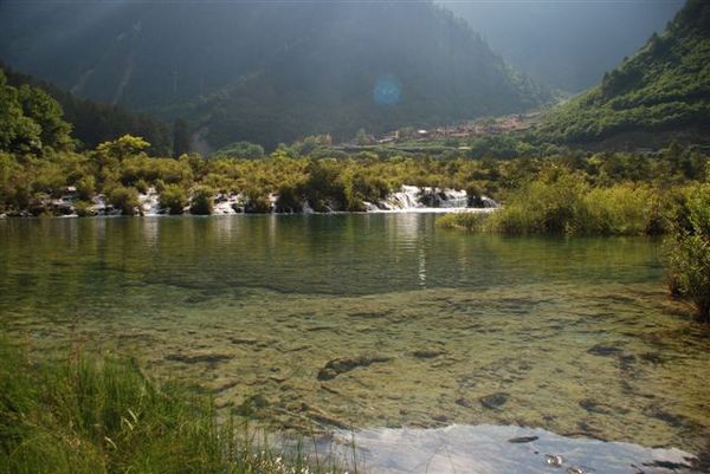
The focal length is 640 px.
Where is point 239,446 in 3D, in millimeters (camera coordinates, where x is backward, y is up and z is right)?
(-5590, -1835, -1011)

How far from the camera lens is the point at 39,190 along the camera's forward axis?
2488 inches

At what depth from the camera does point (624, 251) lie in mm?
24750

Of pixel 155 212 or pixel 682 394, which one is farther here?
pixel 155 212

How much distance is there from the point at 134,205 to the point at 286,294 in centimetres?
5199

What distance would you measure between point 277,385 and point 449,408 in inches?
86.2

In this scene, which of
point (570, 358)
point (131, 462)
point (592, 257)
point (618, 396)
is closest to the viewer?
point (131, 462)

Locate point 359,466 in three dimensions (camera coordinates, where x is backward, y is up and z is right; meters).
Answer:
(-5.62, -2.02, 0.04)

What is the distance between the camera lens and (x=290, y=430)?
6516 mm

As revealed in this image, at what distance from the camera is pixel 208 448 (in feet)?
15.5

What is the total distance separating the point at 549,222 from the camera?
3403cm

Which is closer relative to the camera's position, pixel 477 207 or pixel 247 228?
pixel 247 228

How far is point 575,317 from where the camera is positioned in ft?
39.9

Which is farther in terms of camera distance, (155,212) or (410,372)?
(155,212)

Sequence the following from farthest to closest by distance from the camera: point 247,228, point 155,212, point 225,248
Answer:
point 155,212, point 247,228, point 225,248

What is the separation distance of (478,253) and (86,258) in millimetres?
14387

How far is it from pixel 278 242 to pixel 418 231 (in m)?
10.6

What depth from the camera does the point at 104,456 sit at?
4.34 m

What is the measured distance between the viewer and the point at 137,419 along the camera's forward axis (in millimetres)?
5207

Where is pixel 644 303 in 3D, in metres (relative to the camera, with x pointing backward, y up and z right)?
(-13.51, -1.40, 6.13)

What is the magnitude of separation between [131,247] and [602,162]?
66303mm

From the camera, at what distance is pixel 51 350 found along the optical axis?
932 cm

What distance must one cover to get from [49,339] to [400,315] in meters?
6.29
